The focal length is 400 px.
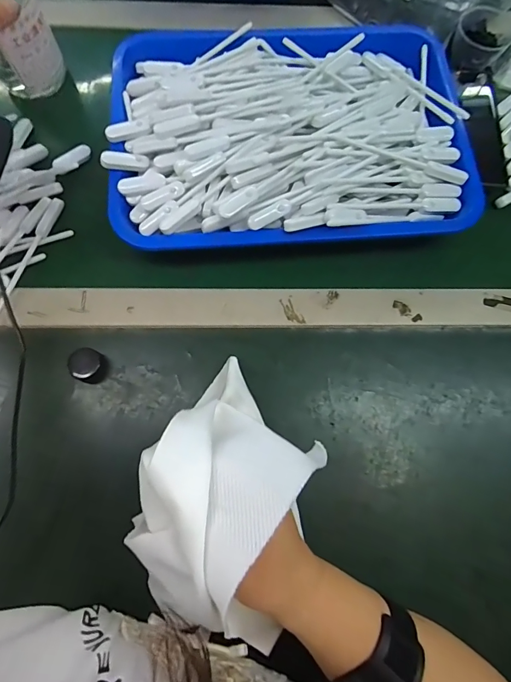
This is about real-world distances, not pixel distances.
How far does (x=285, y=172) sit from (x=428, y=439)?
281 mm

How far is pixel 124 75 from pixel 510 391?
20.46 inches

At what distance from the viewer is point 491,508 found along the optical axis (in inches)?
13.74

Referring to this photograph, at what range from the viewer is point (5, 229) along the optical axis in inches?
15.72

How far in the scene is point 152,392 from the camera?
0.368 meters

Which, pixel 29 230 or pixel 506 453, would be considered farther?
pixel 29 230

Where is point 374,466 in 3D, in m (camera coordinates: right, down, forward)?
(0.106, 0.112, 0.357)

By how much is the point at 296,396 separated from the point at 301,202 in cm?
18.3

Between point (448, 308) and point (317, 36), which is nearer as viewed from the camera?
point (448, 308)

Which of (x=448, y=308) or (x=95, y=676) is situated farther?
(x=448, y=308)

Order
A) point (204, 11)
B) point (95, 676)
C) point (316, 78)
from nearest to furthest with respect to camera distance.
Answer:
point (95, 676) < point (316, 78) < point (204, 11)

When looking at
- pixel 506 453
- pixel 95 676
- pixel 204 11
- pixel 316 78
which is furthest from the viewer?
pixel 204 11

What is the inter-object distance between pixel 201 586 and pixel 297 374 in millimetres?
200

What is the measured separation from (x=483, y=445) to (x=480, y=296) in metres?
0.149

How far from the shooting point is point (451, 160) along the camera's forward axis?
1.344 ft

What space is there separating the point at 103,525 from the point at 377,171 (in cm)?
41.2

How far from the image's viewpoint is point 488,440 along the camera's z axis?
36.2cm

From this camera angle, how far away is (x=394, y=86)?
0.447m

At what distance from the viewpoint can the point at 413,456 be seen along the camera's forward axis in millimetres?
359

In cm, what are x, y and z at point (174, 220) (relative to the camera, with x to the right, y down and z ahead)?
(-7.6, -11.2, 37.2)

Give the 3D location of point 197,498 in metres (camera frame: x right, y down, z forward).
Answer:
(-0.035, 0.097, 0.245)

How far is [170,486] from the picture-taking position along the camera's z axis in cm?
24.8

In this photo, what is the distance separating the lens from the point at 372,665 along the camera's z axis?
0.248 metres
